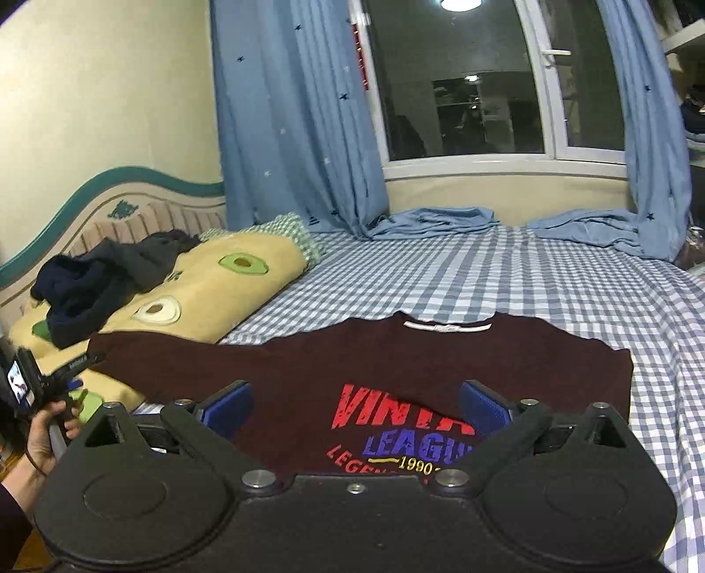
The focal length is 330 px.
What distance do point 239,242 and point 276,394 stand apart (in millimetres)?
616

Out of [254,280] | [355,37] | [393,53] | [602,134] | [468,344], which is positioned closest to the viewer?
[468,344]

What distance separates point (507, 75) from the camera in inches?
43.78

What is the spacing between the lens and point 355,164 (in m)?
1.290

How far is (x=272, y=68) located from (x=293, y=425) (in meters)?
1.575

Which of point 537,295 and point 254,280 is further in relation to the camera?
point 254,280

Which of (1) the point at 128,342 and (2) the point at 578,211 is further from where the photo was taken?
(2) the point at 578,211

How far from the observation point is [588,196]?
1.085 m

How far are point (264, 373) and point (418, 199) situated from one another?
3.728ft

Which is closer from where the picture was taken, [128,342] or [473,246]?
[128,342]

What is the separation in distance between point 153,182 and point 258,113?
0.633 meters

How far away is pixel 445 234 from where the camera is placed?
50.30 inches

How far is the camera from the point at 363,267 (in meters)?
1.071

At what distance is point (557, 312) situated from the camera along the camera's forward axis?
2.041 ft

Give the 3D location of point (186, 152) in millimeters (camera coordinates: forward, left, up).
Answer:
(1408, 895, 793)

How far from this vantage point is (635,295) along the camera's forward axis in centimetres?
59.9

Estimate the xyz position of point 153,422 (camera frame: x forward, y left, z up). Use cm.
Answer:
(7.6, 5.9, -3.3)

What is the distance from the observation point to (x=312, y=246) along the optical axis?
46.27 inches

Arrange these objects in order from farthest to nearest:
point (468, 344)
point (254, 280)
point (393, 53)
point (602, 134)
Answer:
point (393, 53) → point (602, 134) → point (254, 280) → point (468, 344)

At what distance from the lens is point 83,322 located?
1.925ft

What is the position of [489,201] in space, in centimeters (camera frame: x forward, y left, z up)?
(131.3, -57.0, 45.2)

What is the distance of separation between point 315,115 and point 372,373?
121.1cm

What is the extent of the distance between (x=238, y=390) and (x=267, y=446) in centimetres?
35.3
